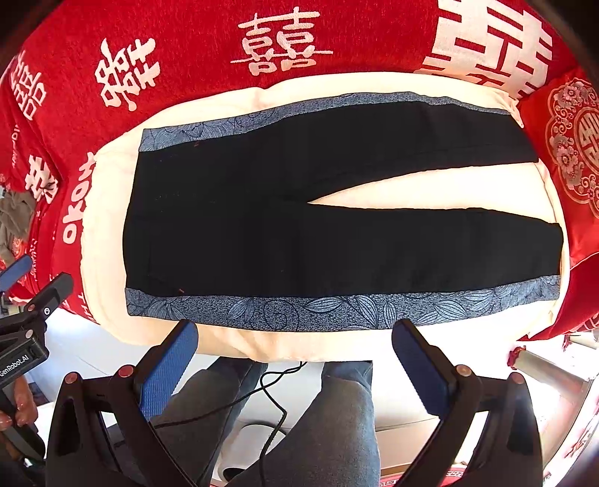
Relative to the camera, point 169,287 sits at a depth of 35.4 centimetres.
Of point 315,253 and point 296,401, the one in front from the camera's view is point 315,253.
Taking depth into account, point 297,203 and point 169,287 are 25.8 centimetres apart.
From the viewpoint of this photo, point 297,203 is 32.8 centimetres away.
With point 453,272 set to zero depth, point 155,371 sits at -19.2 centimetres.
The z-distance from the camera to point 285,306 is 32.1 centimetres.
